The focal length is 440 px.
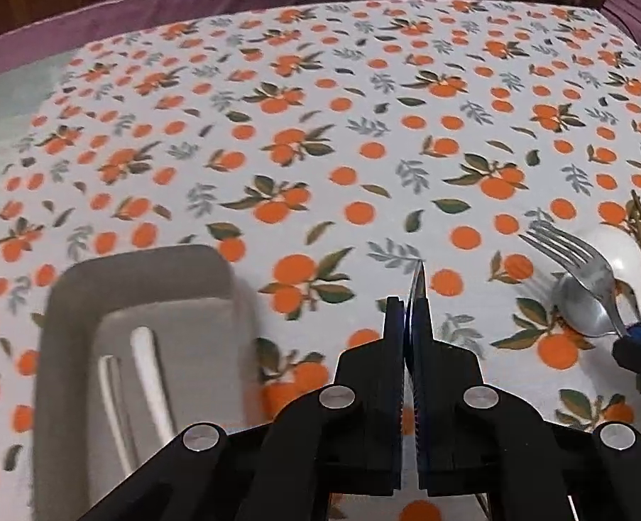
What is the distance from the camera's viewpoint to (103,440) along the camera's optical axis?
0.227 m

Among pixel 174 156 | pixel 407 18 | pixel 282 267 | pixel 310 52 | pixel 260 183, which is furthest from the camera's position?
pixel 407 18

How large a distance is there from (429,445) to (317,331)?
0.191 meters

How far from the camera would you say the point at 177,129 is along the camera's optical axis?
1.295ft

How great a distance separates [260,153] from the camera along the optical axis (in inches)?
14.26

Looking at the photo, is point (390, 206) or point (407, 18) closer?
point (390, 206)

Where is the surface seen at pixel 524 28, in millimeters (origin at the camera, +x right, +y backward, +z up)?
(270, -485, 316)

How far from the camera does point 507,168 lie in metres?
0.328

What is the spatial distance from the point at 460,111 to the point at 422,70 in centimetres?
8.1

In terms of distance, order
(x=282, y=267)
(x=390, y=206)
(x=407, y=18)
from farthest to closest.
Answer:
(x=407, y=18), (x=390, y=206), (x=282, y=267)

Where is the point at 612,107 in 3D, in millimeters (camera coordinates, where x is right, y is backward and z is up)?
(311, -371, 160)

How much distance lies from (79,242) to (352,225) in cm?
22.3

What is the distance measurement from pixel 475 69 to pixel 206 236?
1.090ft

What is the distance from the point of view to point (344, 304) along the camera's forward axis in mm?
272

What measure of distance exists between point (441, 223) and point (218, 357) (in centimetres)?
17.7

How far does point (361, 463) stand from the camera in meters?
0.072

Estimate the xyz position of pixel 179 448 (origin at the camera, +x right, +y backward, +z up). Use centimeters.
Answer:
(-2.7, -7.3, -3.5)

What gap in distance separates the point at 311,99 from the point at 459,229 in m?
0.203

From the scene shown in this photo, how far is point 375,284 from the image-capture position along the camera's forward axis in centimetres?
27.9

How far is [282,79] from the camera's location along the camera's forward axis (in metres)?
0.429

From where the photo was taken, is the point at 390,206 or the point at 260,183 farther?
the point at 260,183

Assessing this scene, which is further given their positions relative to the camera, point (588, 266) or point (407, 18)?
point (407, 18)

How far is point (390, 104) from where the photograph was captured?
1.271ft
